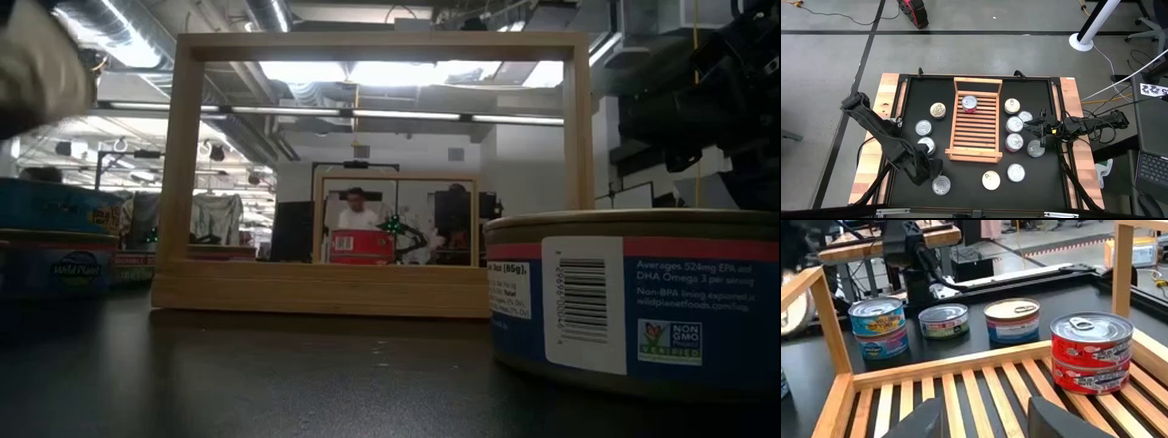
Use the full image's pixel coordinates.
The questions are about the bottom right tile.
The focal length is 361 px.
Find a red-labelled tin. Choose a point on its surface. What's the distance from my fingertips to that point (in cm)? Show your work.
Where the fingertips would meet: at (982, 415), depth ~ 10.9 cm
Red-labelled tin: at (1090, 354), depth ~ 37.5 cm
Ahead = object depth - fingertip depth = 37.5 - 10.9 = 26.6 cm
Right of the fingertips ~ 13.9 cm
Down from the fingertips ~ -1.9 cm
Straight-line distance = sqrt(ahead**2 + right**2 + down**2) = sqrt(26.6**2 + 13.9**2 + (-1.9)**2) = 30.1 cm
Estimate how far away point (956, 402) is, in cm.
42.5
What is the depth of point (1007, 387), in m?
0.44
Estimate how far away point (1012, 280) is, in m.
0.82
